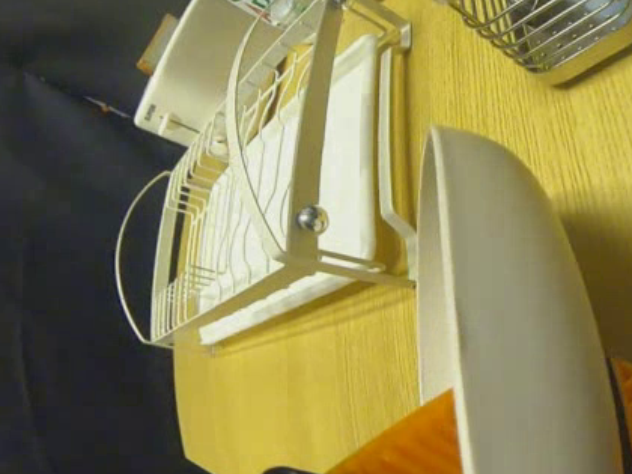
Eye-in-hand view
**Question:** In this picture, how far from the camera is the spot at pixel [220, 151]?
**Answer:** about 62.1 cm

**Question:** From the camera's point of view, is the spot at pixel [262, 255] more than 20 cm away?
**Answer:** yes

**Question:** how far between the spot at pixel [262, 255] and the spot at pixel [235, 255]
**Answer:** about 7.8 cm

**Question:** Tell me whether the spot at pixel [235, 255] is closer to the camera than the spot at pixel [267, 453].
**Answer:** no

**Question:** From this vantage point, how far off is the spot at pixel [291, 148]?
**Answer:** about 47.7 cm

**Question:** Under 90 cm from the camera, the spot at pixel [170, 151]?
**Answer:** no

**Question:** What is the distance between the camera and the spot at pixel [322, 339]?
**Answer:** about 37.8 cm

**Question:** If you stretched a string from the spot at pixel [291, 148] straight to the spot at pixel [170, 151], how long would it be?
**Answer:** about 79.5 cm

